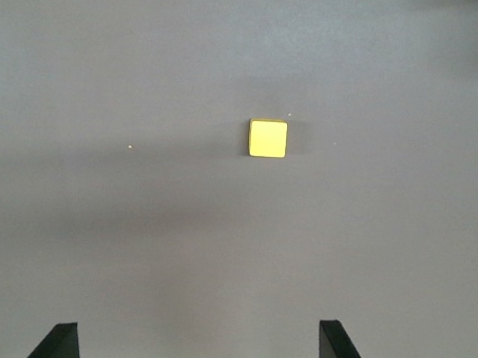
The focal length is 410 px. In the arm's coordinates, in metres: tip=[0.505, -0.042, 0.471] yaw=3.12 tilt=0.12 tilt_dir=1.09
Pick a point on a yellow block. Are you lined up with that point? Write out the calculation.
Yellow block: pixel (267, 132)
Spot straight below the gripper: (232, 150)
Error right in the picture ≈ 0.050 m
Error up in the picture ≈ 0.032 m
Picture right, in the arm's axes = (cos(yaw), sin(yaw)) = (cos(3.12), sin(3.12)) = (-1.000, 0.022)
Picture up, in the arm's axes = (-sin(yaw), cos(yaw)) = (-0.022, -1.000)
Move = error right * picture right + error up * picture up = 0.050 * (-1.000, 0.022) + 0.032 * (-0.022, -1.000) = (-0.051, -0.031) m
Target = tip + move = (0.505, -0.042) + (-0.051, -0.031) = (0.454, -0.073) m
Length of the move = sqrt((-0.051)^2 + (-0.031)^2) = 0.060 m
Lined up (within 0.02 m)? 0.060 >= 0.02, so no
